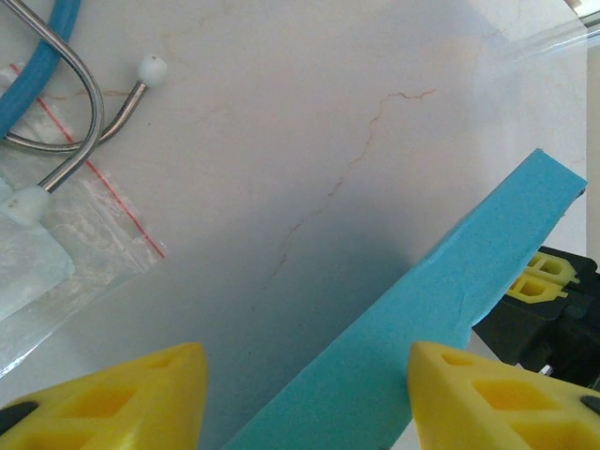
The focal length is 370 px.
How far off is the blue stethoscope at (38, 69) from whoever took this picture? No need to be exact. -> 13 centimetres
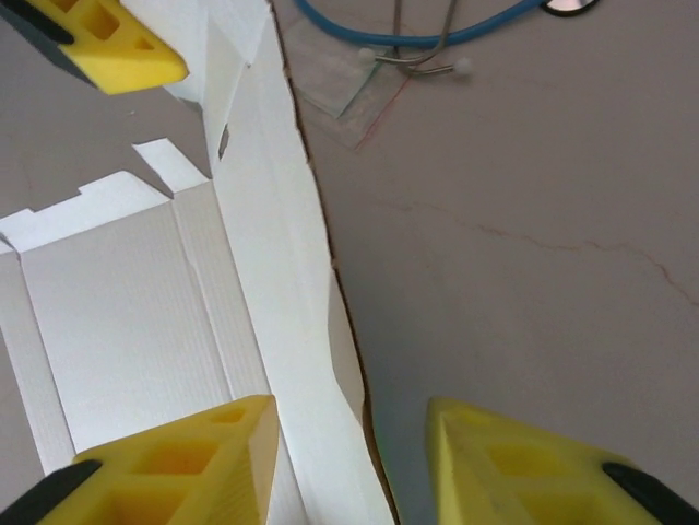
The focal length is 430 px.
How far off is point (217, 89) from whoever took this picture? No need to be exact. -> 14 centimetres
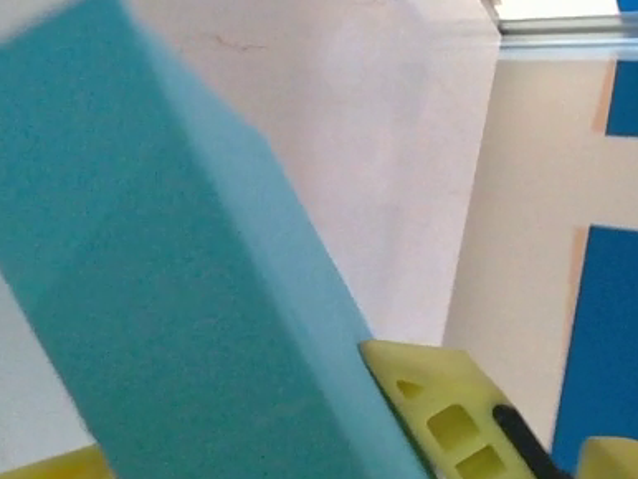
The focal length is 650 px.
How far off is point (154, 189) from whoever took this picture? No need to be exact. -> 8 centimetres
